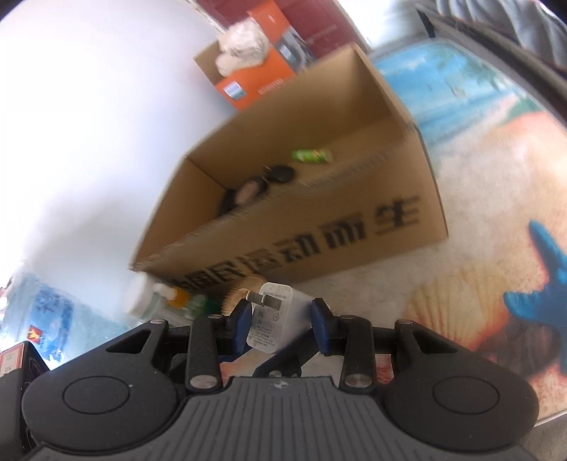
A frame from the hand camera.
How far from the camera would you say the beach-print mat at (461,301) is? Around 15.2 centimeters
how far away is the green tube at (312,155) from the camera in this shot Around 33.5 centimeters
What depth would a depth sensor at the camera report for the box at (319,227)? Around 17.8 centimeters
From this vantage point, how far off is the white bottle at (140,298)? Around 22.9 centimeters
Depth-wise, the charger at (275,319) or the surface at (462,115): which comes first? The charger at (275,319)
